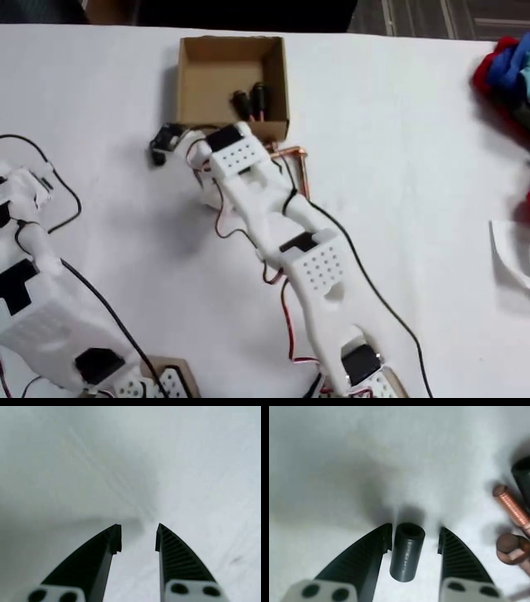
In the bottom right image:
Relative to the camera, the dark sleeve at (x=407, y=552) sits at a depth of 5 in.
